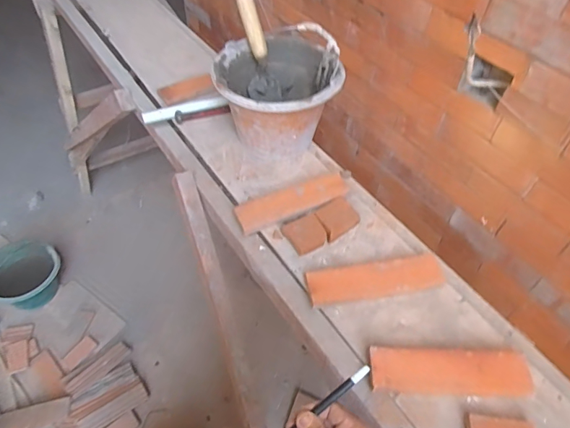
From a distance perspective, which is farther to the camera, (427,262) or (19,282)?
(19,282)

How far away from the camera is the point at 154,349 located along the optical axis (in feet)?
5.18

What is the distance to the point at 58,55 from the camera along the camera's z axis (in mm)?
1444

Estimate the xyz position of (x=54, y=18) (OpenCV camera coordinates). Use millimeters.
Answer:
(-790, -671, 1400)

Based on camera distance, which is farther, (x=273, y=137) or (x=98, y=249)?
(x=98, y=249)

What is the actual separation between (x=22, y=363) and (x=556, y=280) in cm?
171.8

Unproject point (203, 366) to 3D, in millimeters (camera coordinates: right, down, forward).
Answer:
(-300, 560, 1530)

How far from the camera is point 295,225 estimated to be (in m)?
0.73

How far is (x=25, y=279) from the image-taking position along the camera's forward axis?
1.49 meters

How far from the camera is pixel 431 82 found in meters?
0.87

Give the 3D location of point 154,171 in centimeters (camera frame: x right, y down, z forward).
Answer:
(-64.5, -21.1, 202.6)

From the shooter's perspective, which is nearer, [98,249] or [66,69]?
[66,69]

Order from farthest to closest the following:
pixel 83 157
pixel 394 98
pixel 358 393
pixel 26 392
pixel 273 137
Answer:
pixel 83 157
pixel 26 392
pixel 394 98
pixel 273 137
pixel 358 393

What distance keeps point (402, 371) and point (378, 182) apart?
697 millimetres

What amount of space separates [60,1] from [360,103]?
1.07 meters

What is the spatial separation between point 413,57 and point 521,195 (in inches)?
14.68

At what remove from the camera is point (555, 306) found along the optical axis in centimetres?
85.2

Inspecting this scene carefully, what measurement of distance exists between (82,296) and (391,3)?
1527 mm

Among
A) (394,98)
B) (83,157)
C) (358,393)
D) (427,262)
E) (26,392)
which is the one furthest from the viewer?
(83,157)

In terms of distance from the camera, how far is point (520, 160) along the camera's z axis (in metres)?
0.78

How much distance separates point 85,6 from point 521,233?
133.7 centimetres

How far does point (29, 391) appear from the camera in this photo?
4.748 feet

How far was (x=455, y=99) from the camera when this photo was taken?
842mm
